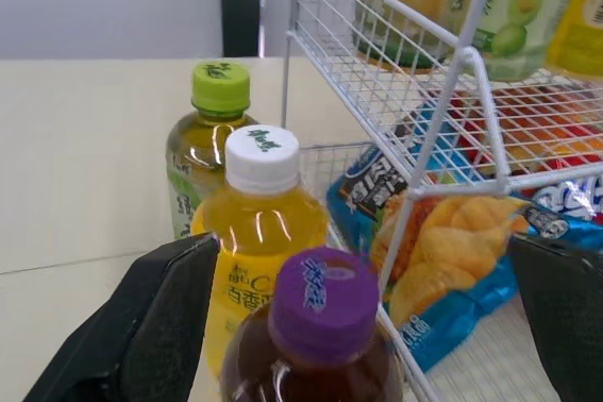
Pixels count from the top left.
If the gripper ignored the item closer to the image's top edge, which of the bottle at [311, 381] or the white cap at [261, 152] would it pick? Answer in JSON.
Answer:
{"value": "the bottle"}
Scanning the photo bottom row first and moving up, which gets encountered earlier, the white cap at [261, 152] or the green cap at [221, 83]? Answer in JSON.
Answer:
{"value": "the white cap"}
